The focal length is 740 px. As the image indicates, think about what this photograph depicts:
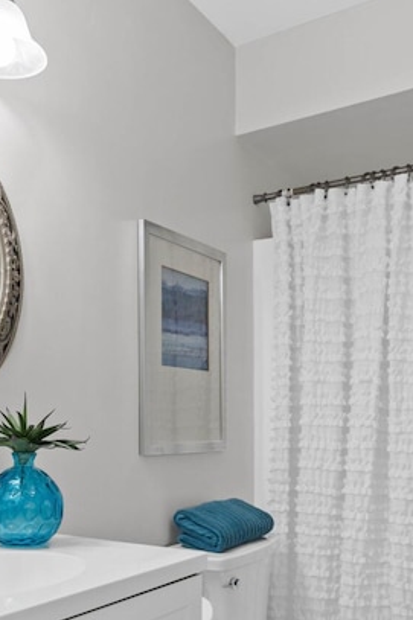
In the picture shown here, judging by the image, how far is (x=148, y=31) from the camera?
226cm

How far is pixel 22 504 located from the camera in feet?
4.42

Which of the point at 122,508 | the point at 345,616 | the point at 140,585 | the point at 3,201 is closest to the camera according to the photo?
the point at 140,585

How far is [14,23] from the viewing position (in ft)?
5.10

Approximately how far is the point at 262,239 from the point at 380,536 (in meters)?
1.12

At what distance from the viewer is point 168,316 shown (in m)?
2.20

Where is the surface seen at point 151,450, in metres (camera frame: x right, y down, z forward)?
(-0.15, 0.39, 2.04)

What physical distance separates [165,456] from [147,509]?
18 centimetres

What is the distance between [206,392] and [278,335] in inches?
16.1

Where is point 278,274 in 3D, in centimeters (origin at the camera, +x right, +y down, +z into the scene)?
(24, -11, 268)

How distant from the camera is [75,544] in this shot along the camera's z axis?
55.2 inches

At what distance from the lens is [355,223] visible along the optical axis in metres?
2.59

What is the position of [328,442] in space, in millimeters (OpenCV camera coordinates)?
(399, 448, 2493)

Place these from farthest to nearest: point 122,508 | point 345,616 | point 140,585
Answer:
point 345,616
point 122,508
point 140,585

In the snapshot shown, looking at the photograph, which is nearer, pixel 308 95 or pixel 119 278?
pixel 119 278

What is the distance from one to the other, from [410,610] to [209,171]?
1527 millimetres

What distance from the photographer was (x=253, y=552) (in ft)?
7.00

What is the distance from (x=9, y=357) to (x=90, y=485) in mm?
420

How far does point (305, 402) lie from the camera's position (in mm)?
2550

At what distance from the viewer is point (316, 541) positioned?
8.00 feet

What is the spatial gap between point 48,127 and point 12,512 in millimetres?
931

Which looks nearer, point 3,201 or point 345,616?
point 3,201
